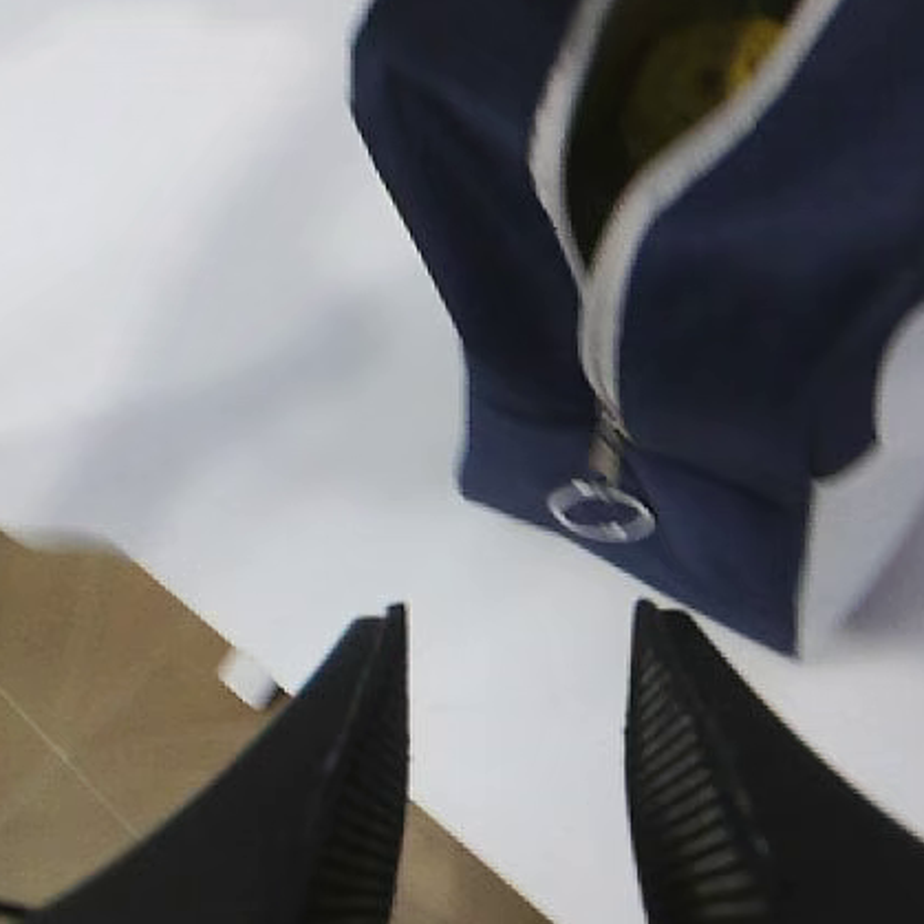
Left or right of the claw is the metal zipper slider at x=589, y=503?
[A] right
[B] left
[A] right
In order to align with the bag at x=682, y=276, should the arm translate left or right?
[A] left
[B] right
[B] right
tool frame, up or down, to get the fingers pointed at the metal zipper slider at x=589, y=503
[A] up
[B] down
[B] down
